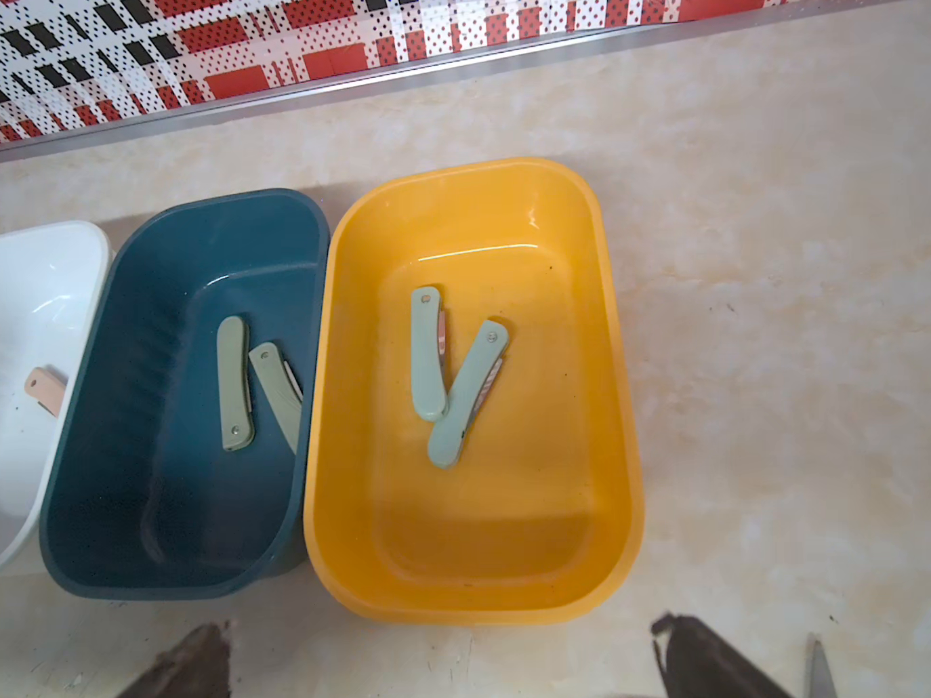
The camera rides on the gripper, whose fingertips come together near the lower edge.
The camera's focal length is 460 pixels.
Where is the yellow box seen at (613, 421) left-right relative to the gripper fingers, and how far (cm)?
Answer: My estimate is 8.7 cm right.
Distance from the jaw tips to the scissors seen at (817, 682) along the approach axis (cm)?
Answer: Approximately 8.1 cm.
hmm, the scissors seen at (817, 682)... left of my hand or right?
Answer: Right, that's it.
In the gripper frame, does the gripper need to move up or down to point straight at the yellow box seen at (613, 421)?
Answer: Go down.
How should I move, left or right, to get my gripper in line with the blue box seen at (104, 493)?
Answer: Left for the blue box seen at (104, 493).
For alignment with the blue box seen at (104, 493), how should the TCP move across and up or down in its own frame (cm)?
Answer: The gripper should go 22.4 cm left and 9.8 cm down.
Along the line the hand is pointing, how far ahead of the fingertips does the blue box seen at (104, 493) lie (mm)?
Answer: Looks like 180 mm.
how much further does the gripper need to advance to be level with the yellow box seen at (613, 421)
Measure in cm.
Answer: Roughly 14.2 cm ahead of the tips.
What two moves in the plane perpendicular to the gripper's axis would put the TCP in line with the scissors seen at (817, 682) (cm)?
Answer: To center the scissors seen at (817, 682) on the tool axis, the gripper moves 18.4 cm right and 12.7 cm down.
